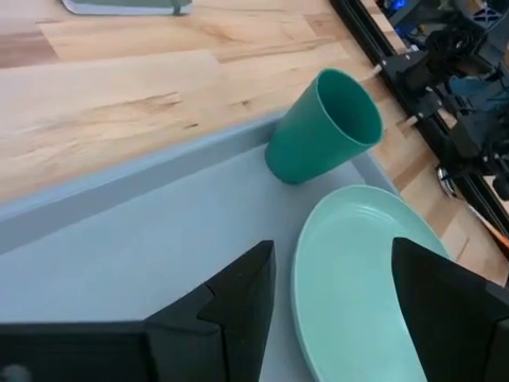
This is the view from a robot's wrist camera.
Prompt: What is the length of the cup at its widest or tallest, whichever is longer?
A) 21.2cm B) 37.6cm C) 6.7cm D) 11.9cm
Response: D

Prompt: Planning a pinch grasp: is the cup narrower than the 4cm finger gap?
A) Yes B) No
Response: B

Prompt: Could you check which is nearer to the camera, the cup or the plate?
A) the cup B) the plate
Response: A

